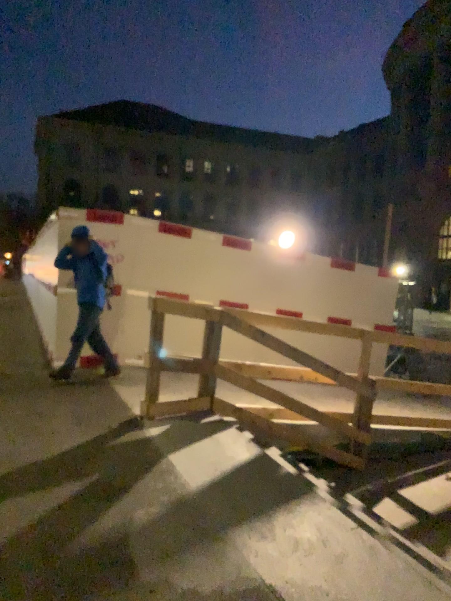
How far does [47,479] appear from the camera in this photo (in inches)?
125

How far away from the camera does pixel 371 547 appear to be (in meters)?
2.47

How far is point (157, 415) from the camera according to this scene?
449 cm

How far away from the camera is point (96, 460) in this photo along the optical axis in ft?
11.4

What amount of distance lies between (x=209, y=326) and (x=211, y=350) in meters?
0.23

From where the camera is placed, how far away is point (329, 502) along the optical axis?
9.89 ft

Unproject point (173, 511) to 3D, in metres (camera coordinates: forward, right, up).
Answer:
(2.78, -0.28, -1.20)

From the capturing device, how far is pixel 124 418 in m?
4.42

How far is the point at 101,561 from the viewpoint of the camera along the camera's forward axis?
2316 mm

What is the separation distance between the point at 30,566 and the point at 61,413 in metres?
2.35

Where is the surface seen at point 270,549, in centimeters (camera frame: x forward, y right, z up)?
(242, 22, -123)

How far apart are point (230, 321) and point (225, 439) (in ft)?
3.79

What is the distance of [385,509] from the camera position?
14.5 feet

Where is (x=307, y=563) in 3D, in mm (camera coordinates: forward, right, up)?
(2314, 381, -1235)

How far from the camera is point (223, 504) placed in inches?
113
